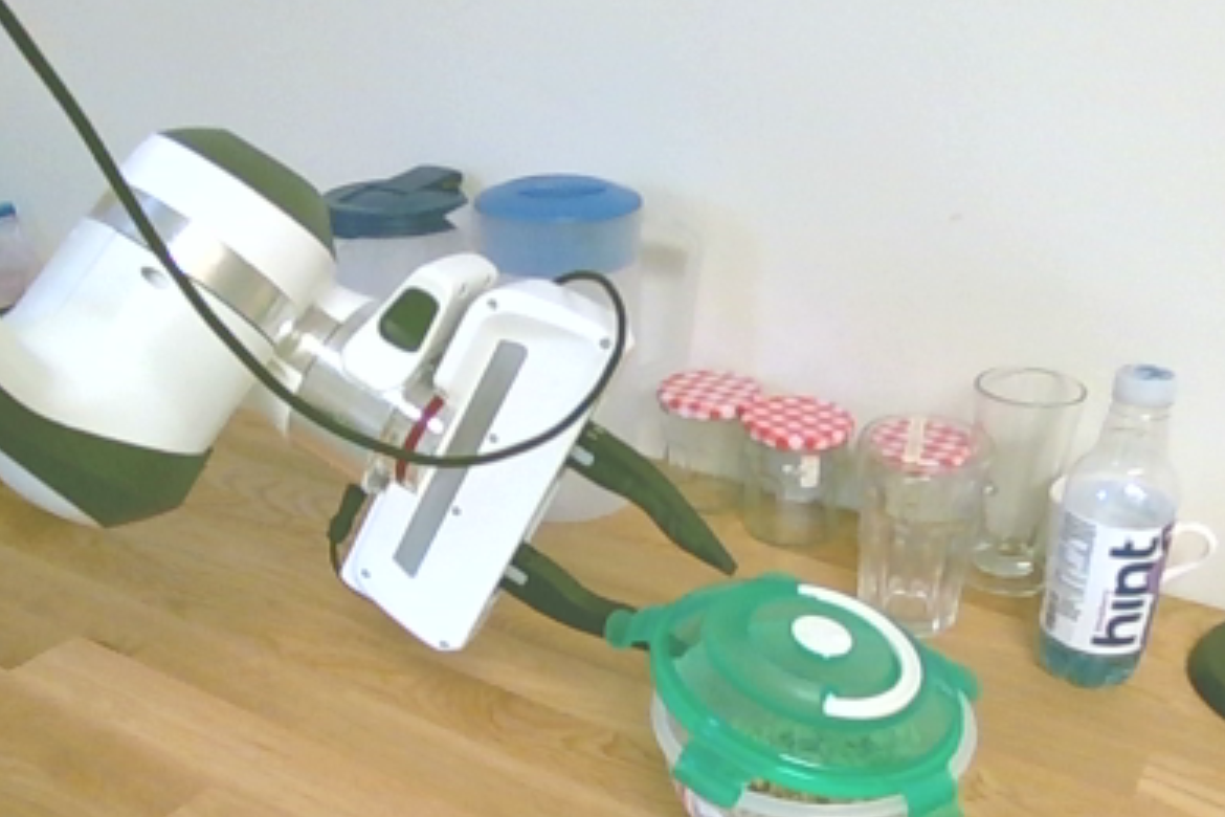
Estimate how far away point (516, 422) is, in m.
0.601
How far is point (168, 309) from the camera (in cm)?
50.5
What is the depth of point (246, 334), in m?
0.530
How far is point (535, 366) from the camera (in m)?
0.588
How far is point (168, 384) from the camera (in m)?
0.511
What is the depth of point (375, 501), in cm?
63.7
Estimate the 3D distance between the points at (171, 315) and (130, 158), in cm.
7.2
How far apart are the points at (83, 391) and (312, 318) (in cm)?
12.9
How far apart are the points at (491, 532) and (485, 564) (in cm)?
1.8
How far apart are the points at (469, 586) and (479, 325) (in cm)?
13.6
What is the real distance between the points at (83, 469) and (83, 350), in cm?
4.8
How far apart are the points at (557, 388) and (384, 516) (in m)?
0.121
